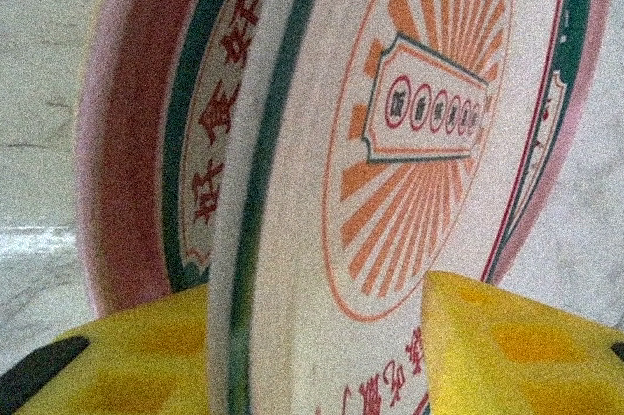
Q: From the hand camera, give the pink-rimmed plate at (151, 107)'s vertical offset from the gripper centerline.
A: 4.0 cm up
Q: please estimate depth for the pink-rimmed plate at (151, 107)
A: Roughly 7.9 cm
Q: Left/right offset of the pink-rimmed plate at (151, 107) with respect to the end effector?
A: 3.5 cm to the left
